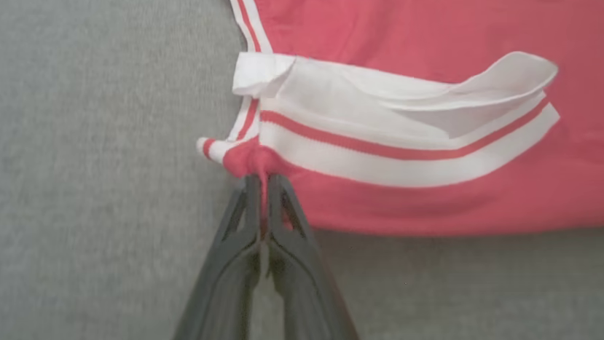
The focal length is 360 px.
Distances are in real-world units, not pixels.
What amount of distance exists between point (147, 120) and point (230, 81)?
45 millimetres

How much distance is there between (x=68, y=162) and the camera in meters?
0.126

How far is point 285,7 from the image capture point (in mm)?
209

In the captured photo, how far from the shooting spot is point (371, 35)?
212mm

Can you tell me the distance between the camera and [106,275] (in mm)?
111

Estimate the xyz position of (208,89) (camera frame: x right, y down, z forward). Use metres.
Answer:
(-0.044, -0.038, 0.163)

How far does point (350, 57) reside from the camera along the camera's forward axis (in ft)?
0.637

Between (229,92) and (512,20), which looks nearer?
(229,92)

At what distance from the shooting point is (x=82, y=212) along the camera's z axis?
0.118m

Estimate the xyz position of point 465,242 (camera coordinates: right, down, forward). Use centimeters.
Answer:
(6.8, 3.1, 15.9)

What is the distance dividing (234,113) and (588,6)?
32.4 centimetres

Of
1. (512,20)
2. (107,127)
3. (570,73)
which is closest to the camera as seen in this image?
(107,127)

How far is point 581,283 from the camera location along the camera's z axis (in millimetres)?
167

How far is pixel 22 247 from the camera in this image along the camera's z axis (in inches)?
4.23

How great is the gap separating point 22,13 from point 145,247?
14.6 centimetres

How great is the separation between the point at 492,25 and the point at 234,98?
0.654 ft

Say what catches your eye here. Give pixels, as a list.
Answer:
- garment (452, 96)

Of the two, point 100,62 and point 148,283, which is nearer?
point 148,283
